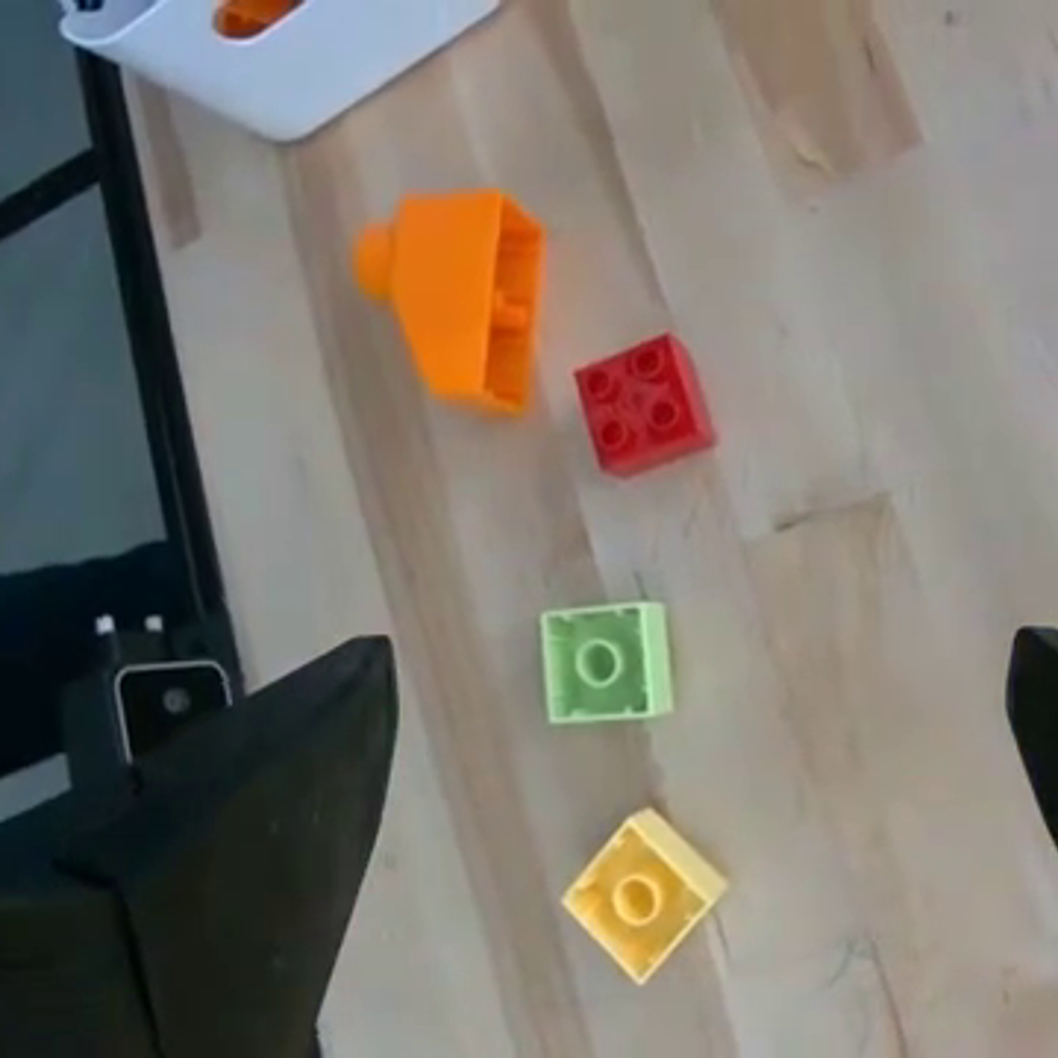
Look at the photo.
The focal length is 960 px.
> the green block at (603,659) how wide
Answer in centimetres.
3.6
> how wide would u say the red block at (642,404) is
Answer in centimetres.
3.3
> Using depth, how far is the orange block at (459,289) from the yellow block at (642,894)? Answer in centimetres.
18.1
> Between the green block at (603,659) and the red block at (642,404), what's the distance? Answer in centimetres.
7.4
